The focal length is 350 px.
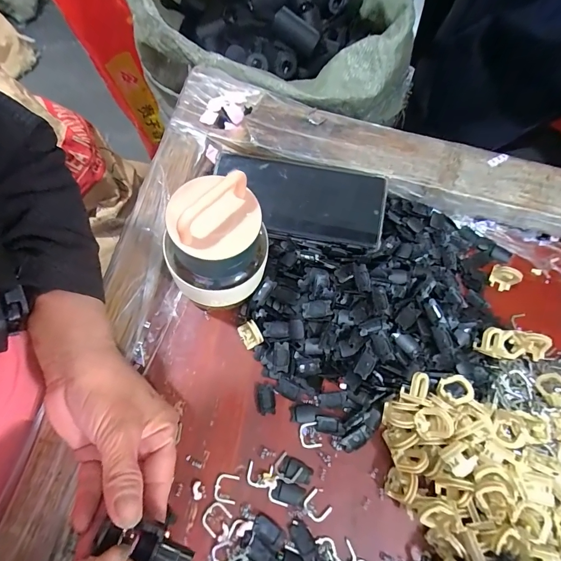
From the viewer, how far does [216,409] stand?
28.3cm

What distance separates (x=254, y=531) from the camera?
258 millimetres

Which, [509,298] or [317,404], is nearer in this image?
[317,404]

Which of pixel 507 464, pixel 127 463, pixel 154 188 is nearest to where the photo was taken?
pixel 127 463

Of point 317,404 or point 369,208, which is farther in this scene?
point 369,208

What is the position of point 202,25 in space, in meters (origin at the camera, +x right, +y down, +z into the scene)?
(-0.129, -0.422, 0.560)

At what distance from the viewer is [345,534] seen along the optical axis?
26.7cm

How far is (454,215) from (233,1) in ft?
1.71

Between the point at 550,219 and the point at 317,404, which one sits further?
the point at 550,219

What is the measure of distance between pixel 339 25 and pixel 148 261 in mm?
490

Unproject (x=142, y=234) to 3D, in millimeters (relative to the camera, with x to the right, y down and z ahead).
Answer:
(-124, -41, 307)

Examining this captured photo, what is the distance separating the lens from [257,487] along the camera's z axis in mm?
269

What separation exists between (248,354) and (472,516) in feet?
0.66

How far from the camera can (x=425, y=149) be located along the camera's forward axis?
13.81 inches

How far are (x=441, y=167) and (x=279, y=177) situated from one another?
6.32 inches

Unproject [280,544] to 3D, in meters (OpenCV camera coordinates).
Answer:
(0.000, 0.192, 0.258)

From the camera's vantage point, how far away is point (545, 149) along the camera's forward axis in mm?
451

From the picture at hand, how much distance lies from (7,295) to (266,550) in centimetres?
25.7

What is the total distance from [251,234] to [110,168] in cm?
74.0

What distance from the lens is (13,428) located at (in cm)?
25.0

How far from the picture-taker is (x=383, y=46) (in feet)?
1.26

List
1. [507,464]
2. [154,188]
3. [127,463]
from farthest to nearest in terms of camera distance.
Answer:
[154,188]
[507,464]
[127,463]

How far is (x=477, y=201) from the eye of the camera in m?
0.34
